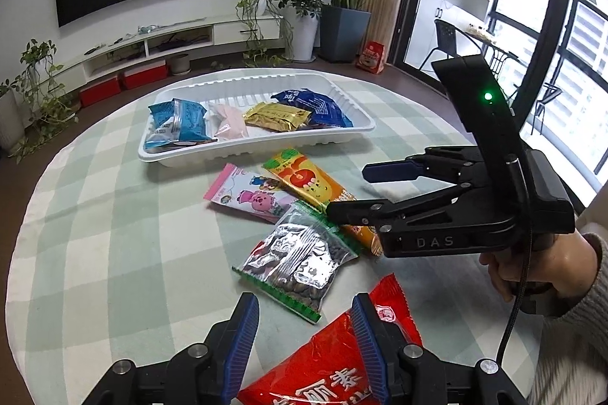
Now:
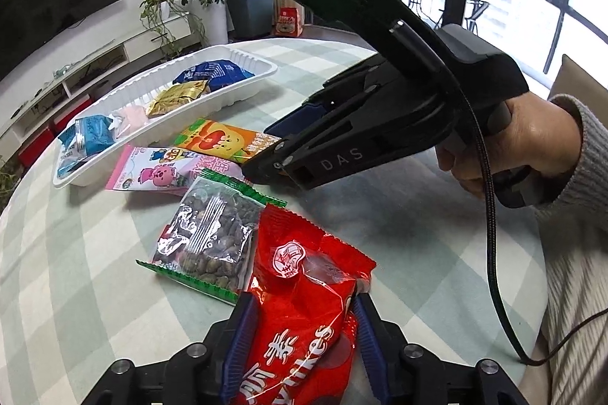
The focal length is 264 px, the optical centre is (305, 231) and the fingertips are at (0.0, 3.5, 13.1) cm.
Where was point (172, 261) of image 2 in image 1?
[261, 274]
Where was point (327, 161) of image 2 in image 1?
[422, 240]
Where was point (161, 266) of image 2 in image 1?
[250, 275]
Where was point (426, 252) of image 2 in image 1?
[452, 328]
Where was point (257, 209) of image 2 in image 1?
[343, 249]
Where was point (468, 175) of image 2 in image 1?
[506, 276]
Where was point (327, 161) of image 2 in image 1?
[423, 240]
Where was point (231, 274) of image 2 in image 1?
[314, 297]
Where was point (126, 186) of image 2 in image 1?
[224, 202]
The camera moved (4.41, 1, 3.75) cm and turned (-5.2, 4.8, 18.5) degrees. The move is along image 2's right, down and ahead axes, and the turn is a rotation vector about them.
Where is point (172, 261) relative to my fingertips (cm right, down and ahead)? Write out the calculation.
In image 1: (261, 274)
Lens distortion: too large to triangulate
Depth ~ 15.1 cm
Right of the camera ~ -8.4 cm
Down from the camera ~ 1.9 cm
From the fingertips = (right, down, depth) - fingertips = (-8.4, 1.9, 15.1) - (0.0, 3.5, 13.1) = (-8.4, -1.6, 2.0) cm
Is that point where the fingertips would close? no
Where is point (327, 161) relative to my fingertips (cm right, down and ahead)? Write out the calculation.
In image 1: (422, 240)
Lens distortion: too large to triangulate
Depth ~ 11.8 cm
Right of the camera = (x - centre x) * depth / focal length = (327 - 305) * 11.8 / 264 = 1.0 cm
Down from the camera = (y - centre y) * depth / focal length = (161 - 231) * 11.8 / 264 = -3.1 cm
From the fingertips = (right, down, depth) - fingertips = (1.0, -3.1, 11.8) - (0.0, 3.5, 13.1) = (1.0, -6.6, -1.3) cm
Is that point where the fingertips would close? no
